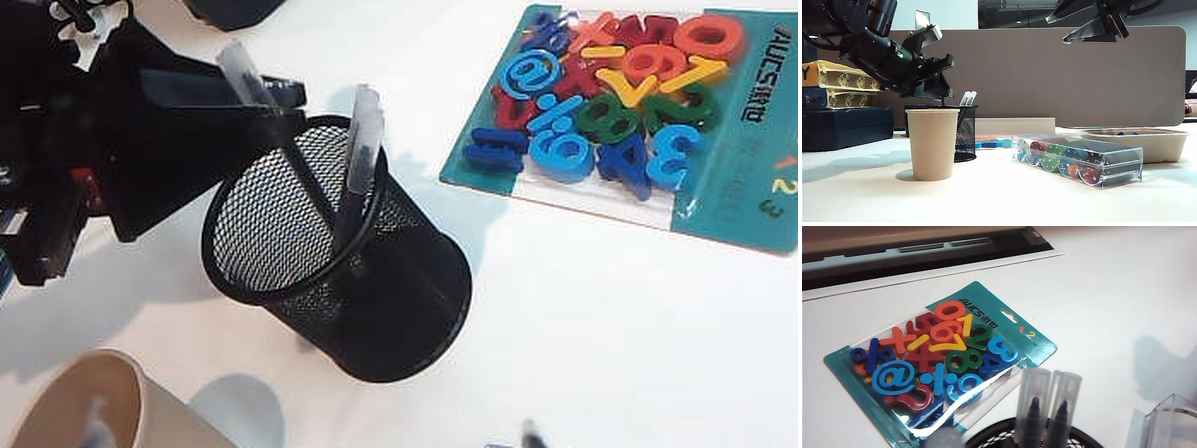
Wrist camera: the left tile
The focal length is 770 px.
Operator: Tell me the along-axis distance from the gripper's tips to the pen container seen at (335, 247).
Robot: 0.190 metres
